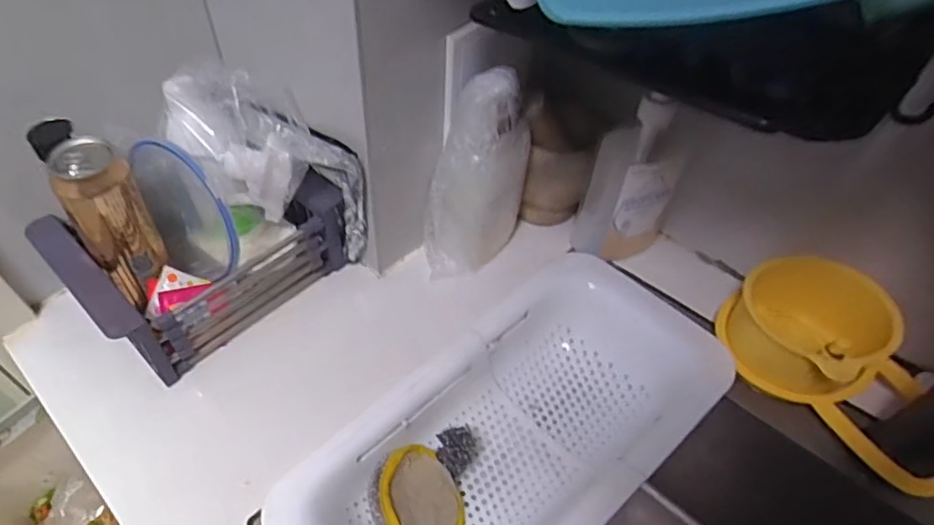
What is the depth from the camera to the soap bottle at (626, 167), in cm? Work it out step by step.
Opposite edges: (662, 95), (607, 260)
True size across the line of sight ≈ 17.3 cm
Size in pixels = √((662 - 607)² + (260 - 95)²) = 174 px
Focal length ≈ 570 px
Depth = focal length · true size / size in pixels = 570 · 17.3 / 174 = 56.7 cm
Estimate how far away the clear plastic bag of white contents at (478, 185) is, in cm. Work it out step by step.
Opposite edges: (498, 66), (461, 274)
True size across the line of sight ≈ 20.5 cm
Size in pixels = √((498 - 461)² + (274 - 66)²) = 211 px
Depth = focal length · true size / size in pixels = 570 · 20.5 / 211 = 55.4 cm
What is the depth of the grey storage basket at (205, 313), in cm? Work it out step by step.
Opposite edges: (34, 247), (340, 195)
True size across the line of sight ≈ 31.6 cm
Size in pixels = √((340 - 34)² + (247 - 195)²) = 310 px
Depth = focal length · true size / size in pixels = 570 · 31.6 / 310 = 58.1 cm
